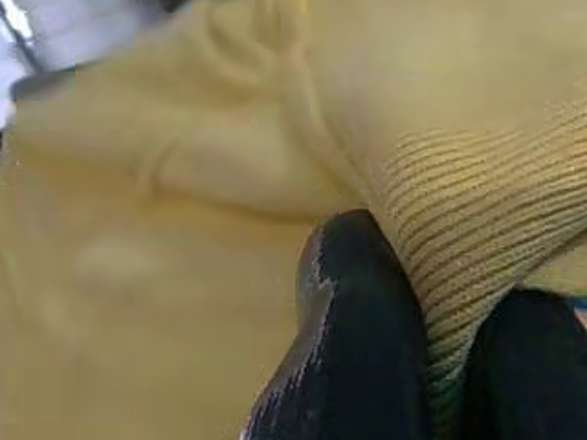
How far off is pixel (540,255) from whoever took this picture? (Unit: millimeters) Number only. 70
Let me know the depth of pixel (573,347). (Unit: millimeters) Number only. 62
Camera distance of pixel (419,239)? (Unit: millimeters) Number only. 70
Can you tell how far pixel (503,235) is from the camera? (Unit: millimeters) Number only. 69
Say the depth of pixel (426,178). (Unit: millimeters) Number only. 73
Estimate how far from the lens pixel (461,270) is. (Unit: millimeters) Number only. 68
